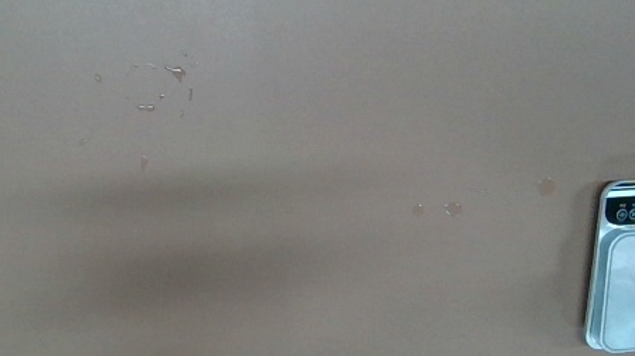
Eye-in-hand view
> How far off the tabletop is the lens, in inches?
22.2 in.
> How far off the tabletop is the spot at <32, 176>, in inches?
0.0 in.
